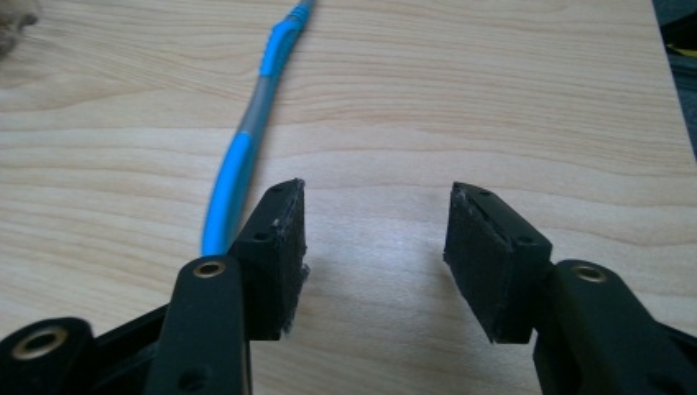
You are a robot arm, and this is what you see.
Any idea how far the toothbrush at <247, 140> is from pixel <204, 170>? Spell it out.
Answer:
one inch
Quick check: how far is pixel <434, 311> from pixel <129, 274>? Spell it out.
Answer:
four inches
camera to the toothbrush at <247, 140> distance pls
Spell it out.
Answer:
five inches
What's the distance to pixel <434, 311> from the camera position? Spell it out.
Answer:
four inches
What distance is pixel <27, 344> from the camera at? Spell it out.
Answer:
two inches
